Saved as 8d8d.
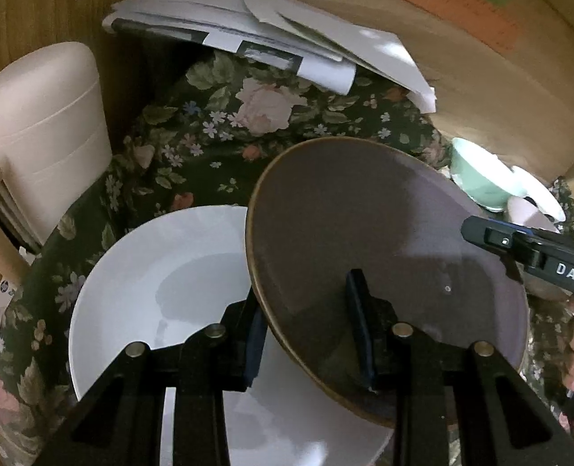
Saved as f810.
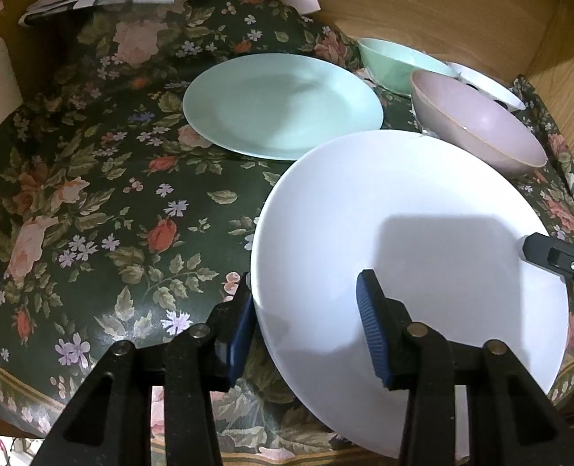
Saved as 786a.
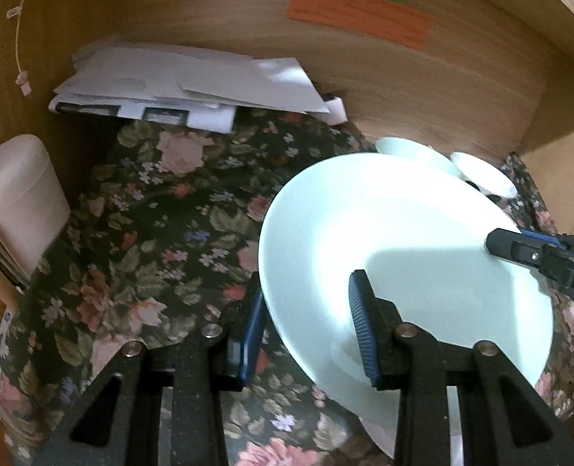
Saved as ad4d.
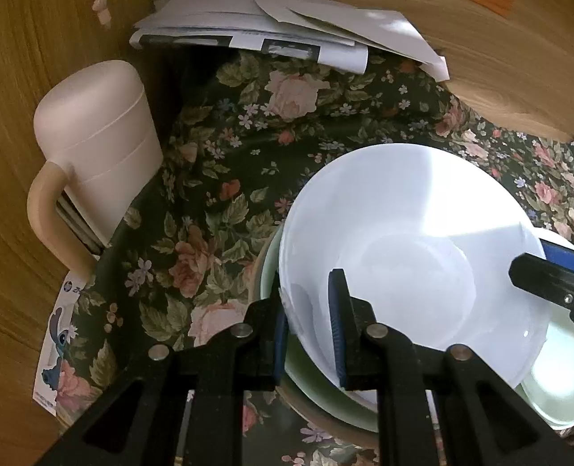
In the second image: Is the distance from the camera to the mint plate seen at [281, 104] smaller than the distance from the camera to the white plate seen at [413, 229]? No
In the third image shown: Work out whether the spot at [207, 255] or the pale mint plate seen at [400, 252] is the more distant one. The spot at [207, 255]
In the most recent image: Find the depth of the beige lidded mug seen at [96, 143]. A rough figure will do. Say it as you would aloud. Twelve centimetres
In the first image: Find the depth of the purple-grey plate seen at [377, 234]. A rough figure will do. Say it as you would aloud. Seventeen centimetres
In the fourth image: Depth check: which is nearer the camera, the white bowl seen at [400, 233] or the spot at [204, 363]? The spot at [204, 363]
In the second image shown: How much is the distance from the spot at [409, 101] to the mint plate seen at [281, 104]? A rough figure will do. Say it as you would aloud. Seventeen centimetres
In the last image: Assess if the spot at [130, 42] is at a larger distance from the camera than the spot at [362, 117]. No
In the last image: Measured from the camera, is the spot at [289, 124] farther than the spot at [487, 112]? No
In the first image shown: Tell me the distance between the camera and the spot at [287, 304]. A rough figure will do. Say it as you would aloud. Eleven centimetres
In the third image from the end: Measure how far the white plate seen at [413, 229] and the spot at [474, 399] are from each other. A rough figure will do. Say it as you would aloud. Eleven centimetres
